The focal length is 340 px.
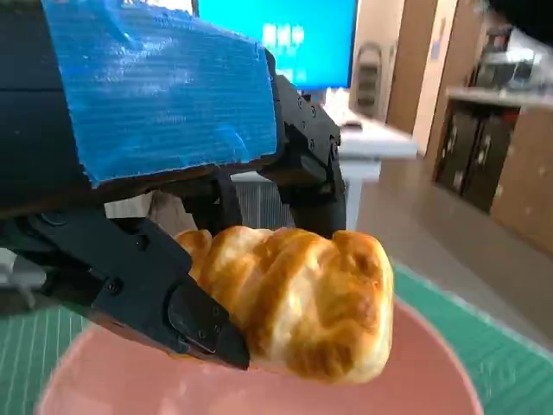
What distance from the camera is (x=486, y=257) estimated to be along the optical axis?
2111 millimetres

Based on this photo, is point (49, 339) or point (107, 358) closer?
point (107, 358)

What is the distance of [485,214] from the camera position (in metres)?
2.768

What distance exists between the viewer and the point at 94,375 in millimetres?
166

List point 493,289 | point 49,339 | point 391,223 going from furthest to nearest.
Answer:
1. point 391,223
2. point 493,289
3. point 49,339

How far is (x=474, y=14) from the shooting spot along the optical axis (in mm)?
3166

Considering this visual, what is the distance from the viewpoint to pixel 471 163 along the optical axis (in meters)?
2.910

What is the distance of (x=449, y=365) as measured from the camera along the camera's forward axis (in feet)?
0.568

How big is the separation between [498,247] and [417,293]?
226.7cm

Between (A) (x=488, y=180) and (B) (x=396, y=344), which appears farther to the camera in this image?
(A) (x=488, y=180)

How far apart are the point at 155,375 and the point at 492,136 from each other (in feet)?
10.245

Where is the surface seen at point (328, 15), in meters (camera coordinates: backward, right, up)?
(-1.212, 0.192, 0.701)

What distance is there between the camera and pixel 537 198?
224.8 centimetres

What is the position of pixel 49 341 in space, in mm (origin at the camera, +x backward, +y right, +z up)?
(-304, -204, -119)

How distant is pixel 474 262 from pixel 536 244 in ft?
1.895

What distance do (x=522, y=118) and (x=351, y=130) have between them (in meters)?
1.892

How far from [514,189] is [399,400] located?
2.803m

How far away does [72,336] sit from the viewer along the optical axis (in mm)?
309

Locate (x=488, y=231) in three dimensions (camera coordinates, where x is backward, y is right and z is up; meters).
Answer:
(-2.479, 1.573, -0.158)

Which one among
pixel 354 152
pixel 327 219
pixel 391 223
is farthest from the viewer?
pixel 391 223

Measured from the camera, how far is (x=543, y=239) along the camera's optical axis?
7.207ft

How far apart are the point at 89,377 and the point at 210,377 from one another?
0.093 m

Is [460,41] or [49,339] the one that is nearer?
[49,339]
